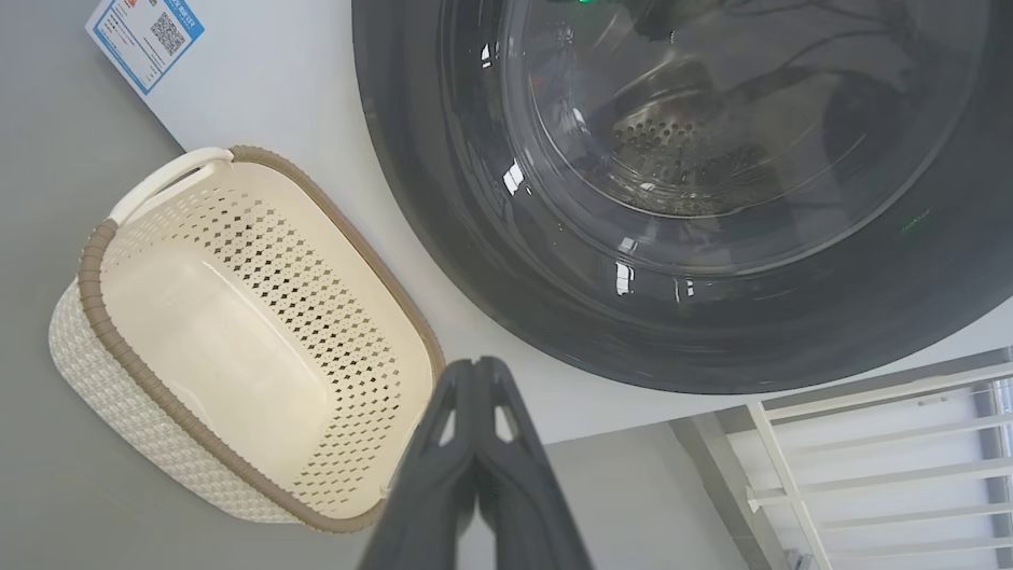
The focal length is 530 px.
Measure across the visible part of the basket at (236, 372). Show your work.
Physical span ≈ 23.2 cm
Edges: (157, 465), (355, 233)
Apparent span = sqrt((355 - 157)^2 + (465 - 233)^2) = 305 px
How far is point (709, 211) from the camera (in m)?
0.382
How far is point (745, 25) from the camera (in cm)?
31.8
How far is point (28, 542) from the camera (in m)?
0.317
